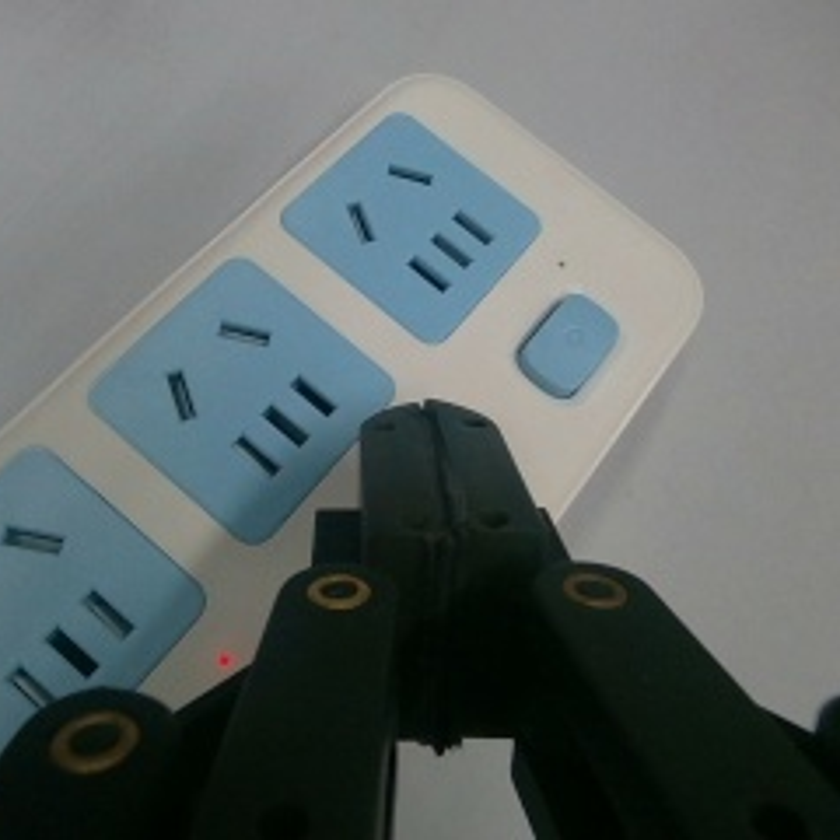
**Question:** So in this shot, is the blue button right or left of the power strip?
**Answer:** right

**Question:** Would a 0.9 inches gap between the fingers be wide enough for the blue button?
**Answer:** yes

